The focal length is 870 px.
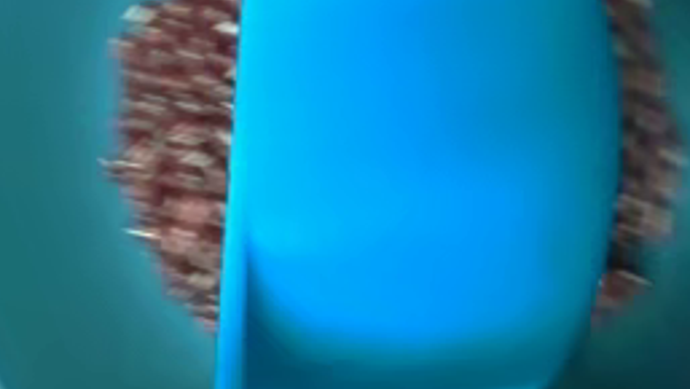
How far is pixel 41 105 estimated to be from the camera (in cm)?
20.2

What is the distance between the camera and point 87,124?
213 millimetres

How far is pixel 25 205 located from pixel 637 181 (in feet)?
0.44

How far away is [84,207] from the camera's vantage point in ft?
0.69

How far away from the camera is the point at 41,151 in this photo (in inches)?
7.97

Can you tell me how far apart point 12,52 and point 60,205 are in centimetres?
3.8

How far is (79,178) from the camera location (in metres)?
0.21

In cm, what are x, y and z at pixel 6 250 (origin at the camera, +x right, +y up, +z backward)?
(-7.7, -1.3, -19.2)

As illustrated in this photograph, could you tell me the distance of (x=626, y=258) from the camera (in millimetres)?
185

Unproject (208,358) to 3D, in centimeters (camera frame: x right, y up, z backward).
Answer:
(-3.3, -3.9, -20.8)

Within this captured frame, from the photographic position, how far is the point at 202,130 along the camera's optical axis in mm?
207

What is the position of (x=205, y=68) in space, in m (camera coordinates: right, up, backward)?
(-0.034, 0.031, -0.207)

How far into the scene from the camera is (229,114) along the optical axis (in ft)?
0.67

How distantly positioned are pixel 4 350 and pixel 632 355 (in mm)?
129

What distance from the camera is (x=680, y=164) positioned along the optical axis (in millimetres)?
179
